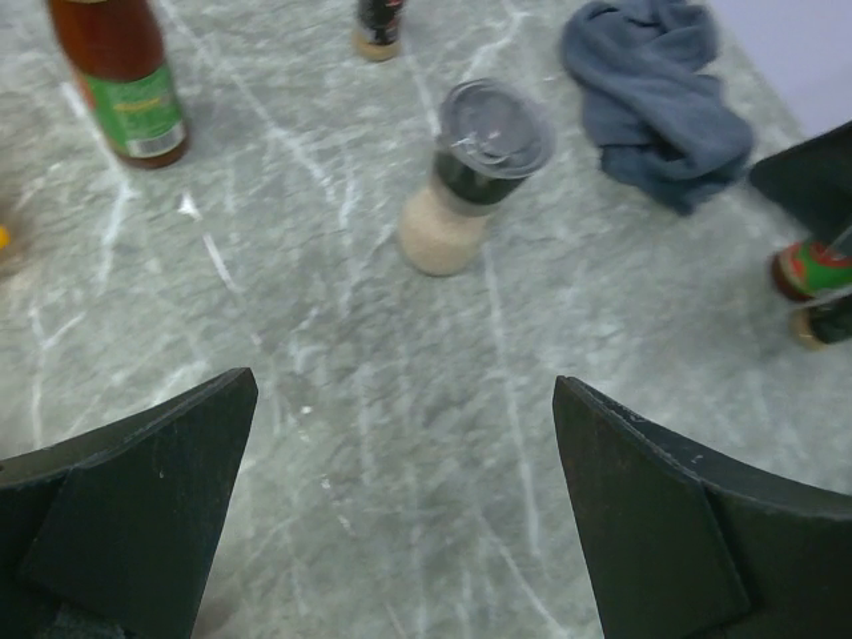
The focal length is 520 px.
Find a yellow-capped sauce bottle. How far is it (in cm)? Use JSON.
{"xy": [111, 39], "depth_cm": 25.9}
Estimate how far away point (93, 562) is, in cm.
7.8
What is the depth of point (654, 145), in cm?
44.6
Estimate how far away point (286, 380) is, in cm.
33.1
